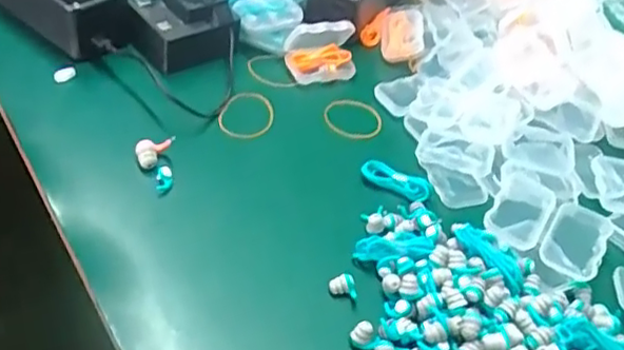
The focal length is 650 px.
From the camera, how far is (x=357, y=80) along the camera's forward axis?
0.546 meters

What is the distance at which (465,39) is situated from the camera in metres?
0.564

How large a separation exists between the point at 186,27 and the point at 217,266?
0.686ft

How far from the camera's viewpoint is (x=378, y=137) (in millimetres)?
495

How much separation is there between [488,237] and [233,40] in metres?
0.256

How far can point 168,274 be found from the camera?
377 mm

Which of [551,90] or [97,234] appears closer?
[97,234]

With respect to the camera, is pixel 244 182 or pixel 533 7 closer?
pixel 244 182

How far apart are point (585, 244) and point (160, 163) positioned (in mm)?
292

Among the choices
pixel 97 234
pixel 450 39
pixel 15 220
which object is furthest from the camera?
pixel 15 220

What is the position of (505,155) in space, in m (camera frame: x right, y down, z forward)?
(0.143, -0.014, 0.481)

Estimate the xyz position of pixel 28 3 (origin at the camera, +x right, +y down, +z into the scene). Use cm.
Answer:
(-22.1, -13.4, 50.7)

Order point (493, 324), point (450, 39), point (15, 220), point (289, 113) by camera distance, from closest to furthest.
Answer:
1. point (493, 324)
2. point (289, 113)
3. point (450, 39)
4. point (15, 220)

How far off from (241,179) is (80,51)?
0.170 m

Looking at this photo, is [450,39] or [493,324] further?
[450,39]

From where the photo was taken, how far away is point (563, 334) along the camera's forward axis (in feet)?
1.128

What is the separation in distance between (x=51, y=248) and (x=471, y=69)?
3.202 ft

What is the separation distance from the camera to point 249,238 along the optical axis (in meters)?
0.407

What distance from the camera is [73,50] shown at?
0.502 meters

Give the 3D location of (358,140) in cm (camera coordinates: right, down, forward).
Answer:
(3.5, -2.6, 48.7)

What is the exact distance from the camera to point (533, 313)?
13.97 inches

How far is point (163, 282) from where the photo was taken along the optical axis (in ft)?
1.223

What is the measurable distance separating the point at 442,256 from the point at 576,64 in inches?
10.25
